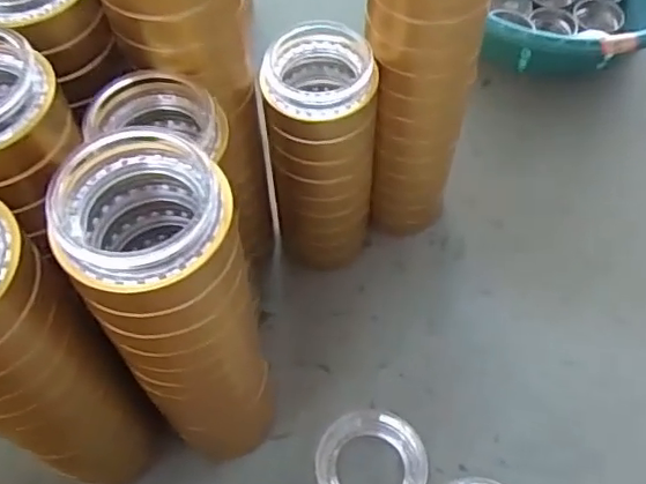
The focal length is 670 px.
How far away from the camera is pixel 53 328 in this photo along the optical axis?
10.90 inches

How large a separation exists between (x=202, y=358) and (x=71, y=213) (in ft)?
0.32

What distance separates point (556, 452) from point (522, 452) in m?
0.02

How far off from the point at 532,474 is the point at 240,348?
0.24m

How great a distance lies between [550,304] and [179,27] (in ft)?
1.15

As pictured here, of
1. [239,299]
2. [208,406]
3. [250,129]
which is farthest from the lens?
[250,129]

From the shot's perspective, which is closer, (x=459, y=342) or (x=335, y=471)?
(x=335, y=471)

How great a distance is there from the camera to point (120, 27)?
32.6 cm

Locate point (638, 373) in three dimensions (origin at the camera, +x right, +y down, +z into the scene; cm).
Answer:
(22.7, 9.5, 49.2)

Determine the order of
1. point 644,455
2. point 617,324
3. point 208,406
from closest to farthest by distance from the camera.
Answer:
point 208,406 < point 644,455 < point 617,324

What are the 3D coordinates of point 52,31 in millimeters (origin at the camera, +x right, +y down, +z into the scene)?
(-132, -102, 323)

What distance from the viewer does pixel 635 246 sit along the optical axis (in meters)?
0.55

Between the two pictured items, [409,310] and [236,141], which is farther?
[409,310]

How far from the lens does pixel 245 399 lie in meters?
0.39

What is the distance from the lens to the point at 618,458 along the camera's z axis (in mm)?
463

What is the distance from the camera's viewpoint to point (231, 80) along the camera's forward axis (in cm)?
36.8

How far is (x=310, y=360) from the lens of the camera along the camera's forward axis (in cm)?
49.2

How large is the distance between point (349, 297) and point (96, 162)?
0.981ft

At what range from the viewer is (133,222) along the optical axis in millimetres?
296

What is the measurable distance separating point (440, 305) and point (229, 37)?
265 millimetres

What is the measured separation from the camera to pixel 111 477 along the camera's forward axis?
43.9cm

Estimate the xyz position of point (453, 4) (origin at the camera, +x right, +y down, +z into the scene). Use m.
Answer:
(0.071, -0.130, 0.367)

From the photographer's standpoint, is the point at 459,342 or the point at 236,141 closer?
the point at 236,141
